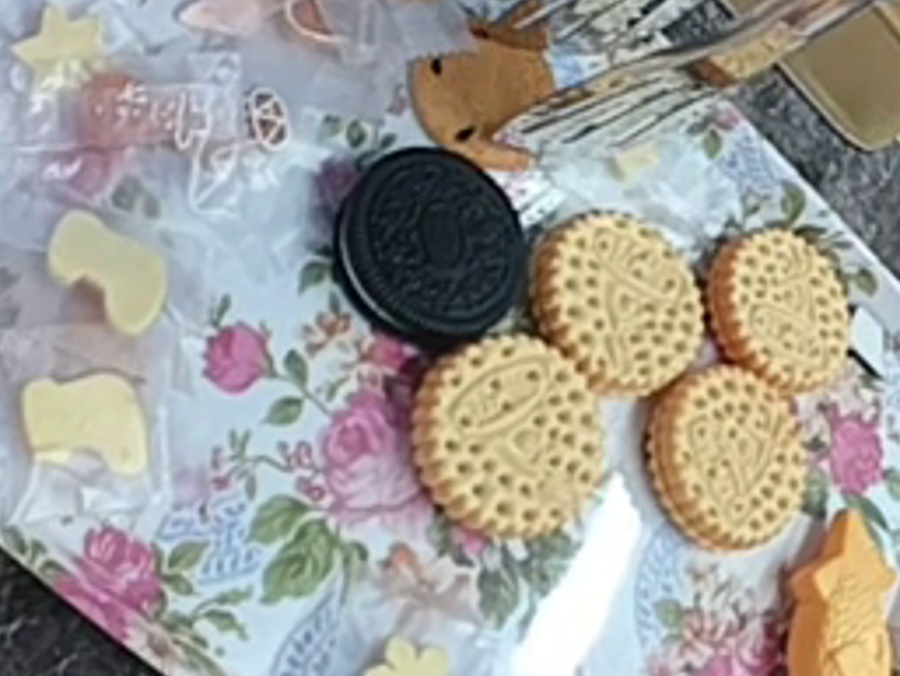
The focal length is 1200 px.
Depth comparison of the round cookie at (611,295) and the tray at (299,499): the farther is the round cookie.
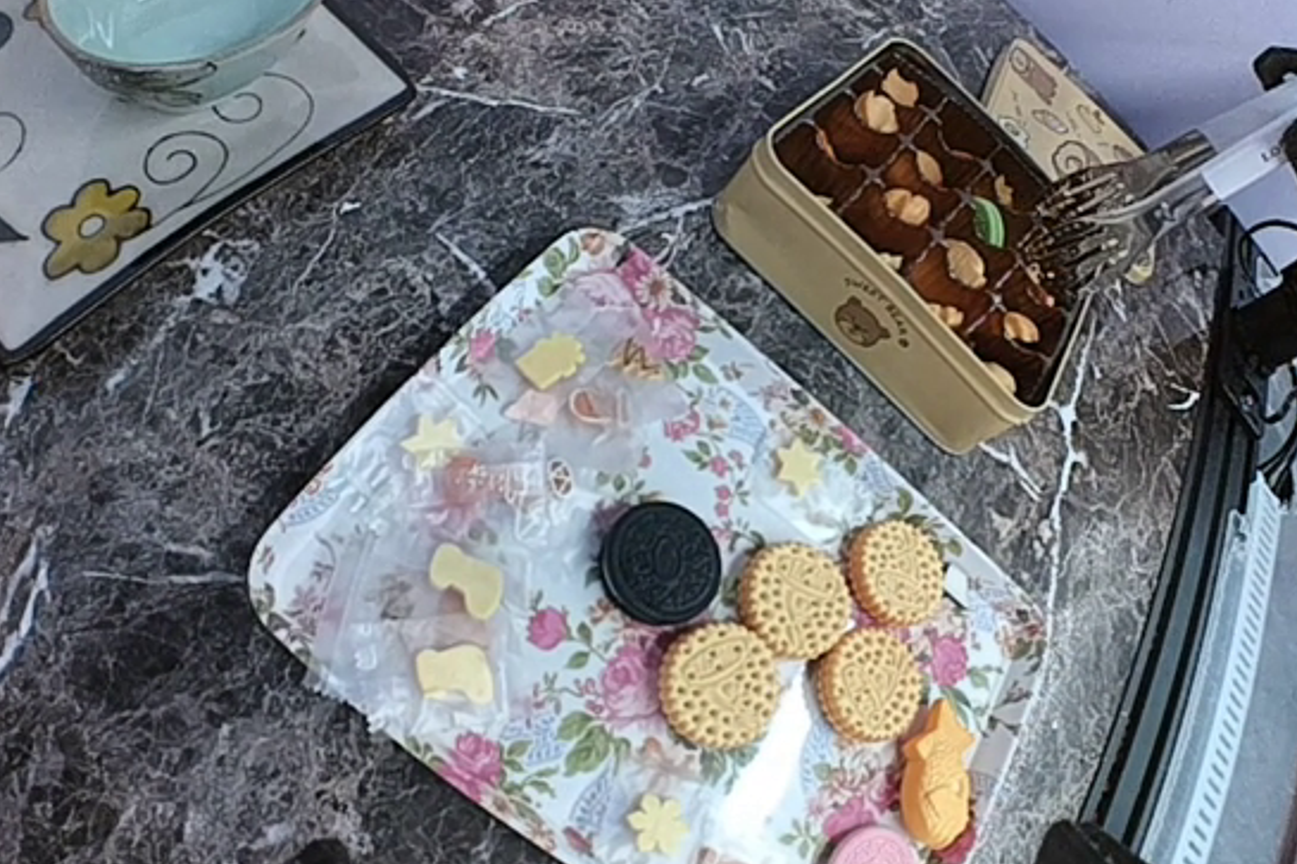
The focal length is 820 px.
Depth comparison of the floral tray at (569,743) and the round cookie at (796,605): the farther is the round cookie.
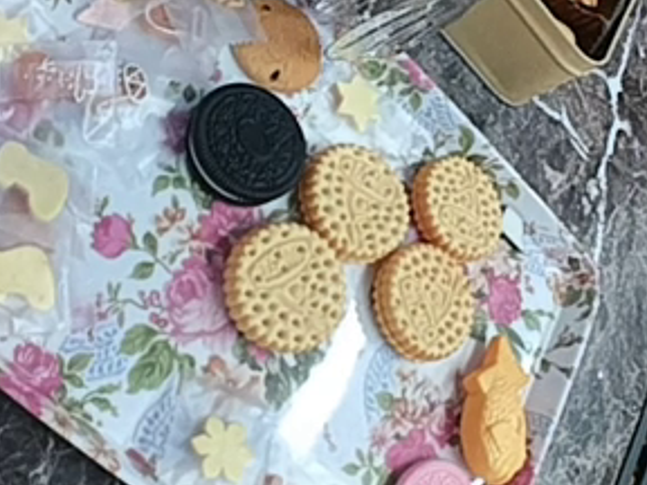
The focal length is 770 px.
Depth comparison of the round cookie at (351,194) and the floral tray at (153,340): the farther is the round cookie.
